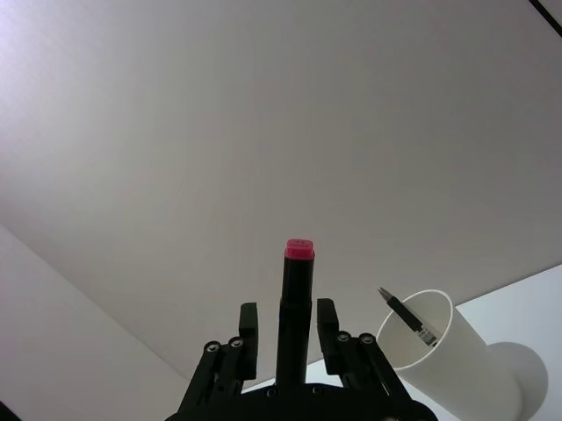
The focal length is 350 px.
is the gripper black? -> yes, it's black.
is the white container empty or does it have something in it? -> it has something in it.
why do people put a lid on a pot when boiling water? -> a lid traps heat and steam, so the water boils faster.
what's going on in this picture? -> a black gripper is holding a dark stick-like object with a pinkish-red end, next to a white cup with a pen in it, against a plain pale background.
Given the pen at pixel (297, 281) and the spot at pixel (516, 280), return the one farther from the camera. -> the spot at pixel (516, 280)
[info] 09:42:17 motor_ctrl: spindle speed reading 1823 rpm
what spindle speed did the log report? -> the log reported a spindle speed of 1823 rpm.
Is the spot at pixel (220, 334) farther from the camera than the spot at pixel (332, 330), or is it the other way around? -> the spot at pixel (220, 334)
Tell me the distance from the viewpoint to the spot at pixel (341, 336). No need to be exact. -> 0.15 meters
